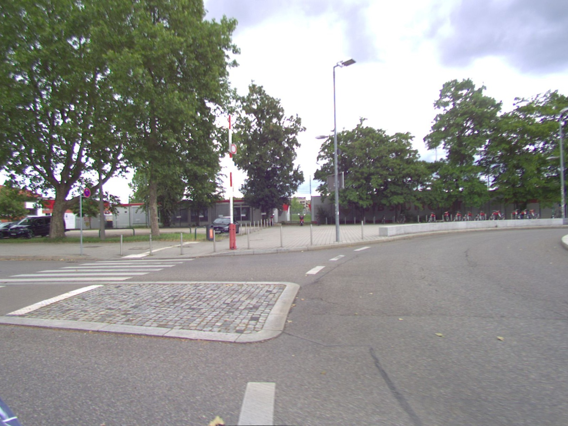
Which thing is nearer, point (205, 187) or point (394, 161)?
point (205, 187)

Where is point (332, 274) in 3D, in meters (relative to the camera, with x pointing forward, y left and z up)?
(9.66, -1.30, -1.60)

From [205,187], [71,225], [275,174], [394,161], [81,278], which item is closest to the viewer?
[81,278]

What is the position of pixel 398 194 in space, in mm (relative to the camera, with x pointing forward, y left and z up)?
(38595, -12138, 1911)

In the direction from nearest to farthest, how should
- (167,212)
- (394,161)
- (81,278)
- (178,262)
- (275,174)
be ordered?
(81,278) < (178,262) < (394,161) < (275,174) < (167,212)

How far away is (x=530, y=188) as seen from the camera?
36258 mm

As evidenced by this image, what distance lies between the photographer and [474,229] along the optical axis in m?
25.2

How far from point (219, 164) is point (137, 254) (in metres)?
9.22

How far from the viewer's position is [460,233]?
76.5 feet

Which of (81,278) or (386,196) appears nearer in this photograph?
(81,278)

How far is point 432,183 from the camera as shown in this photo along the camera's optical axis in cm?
3759

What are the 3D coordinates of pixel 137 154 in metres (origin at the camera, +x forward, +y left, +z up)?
(19.69, 8.32, 3.23)

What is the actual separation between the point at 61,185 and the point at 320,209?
93.9 ft

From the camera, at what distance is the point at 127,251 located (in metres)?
18.2

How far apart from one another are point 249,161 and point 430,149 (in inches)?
828

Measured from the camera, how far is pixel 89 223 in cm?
4902

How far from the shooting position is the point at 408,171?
36.6 m

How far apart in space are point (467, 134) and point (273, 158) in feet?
71.7

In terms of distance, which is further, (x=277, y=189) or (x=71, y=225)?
(x=71, y=225)

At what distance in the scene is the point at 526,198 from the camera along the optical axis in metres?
37.8

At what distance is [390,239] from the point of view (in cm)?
1874

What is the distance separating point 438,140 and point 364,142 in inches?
340

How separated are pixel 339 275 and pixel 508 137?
34751mm
